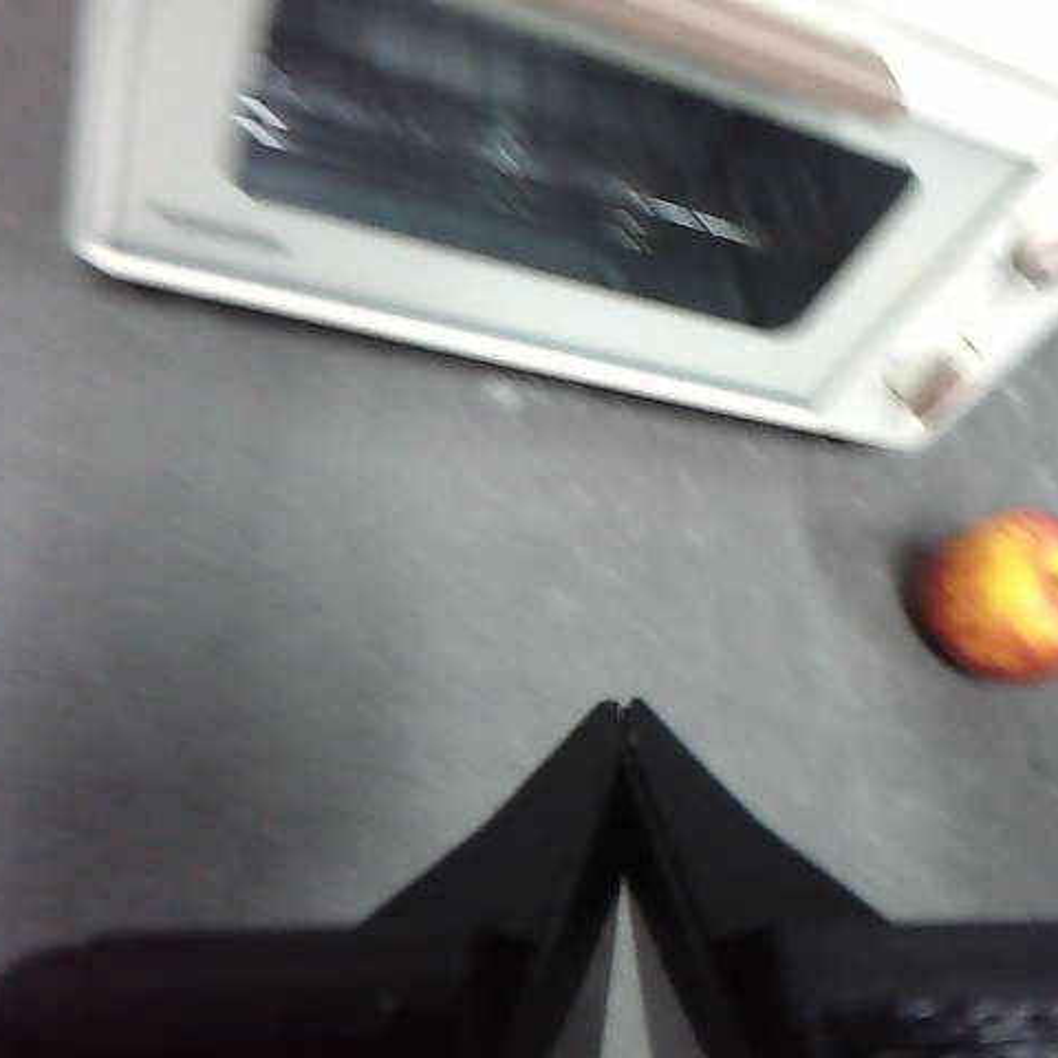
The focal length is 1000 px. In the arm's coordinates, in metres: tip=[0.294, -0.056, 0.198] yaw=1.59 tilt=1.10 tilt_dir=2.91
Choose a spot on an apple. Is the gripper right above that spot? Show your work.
Apple: pixel (1019, 591)
Spot straight below the gripper: (316, 1047)
Offset right in the picture ≈ 0.247 m
Offset up in the picture ≈ 0.182 m
Picture right, in the arm's axes = (cos(yaw), sin(yaw)) = (cos(1.59), sin(1.59)) = (-0.019, 1.000)
Picture up, in the arm's axes = (-sin(yaw), cos(yaw)) = (-1.000, -0.019)
Move = offset right × picture right + offset up × picture up = 0.247 × (-0.019, 1.000) + 0.182 × (-1.000, -0.019) = (-0.187, 0.244) m
Target = tip + move = (0.294, -0.056) + (-0.187, 0.244) = (0.107, 0.188) m
Distance to move = √((-0.187)² + 0.244²) = 0.307 m
Lined up (within 0.02 m)? 0.307 ≥ 0.02, so no
